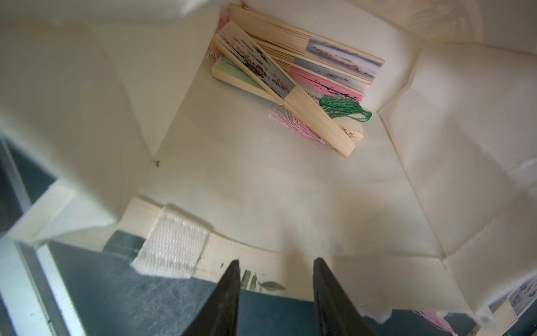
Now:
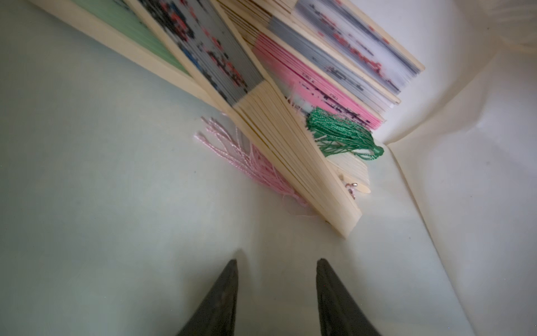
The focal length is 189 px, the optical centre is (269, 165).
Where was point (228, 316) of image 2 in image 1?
on the gripper
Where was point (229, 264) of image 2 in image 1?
on the gripper
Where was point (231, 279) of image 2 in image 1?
on the gripper
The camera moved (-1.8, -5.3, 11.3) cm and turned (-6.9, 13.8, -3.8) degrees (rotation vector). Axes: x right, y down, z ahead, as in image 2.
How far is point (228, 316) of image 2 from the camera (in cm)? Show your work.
Same point in image 1: it moves with the camera, so can't triangulate
Depth ~ 8.4 cm
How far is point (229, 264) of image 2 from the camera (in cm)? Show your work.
Same point in image 1: it moves with the camera, so can't triangulate
Depth ~ 9.1 cm
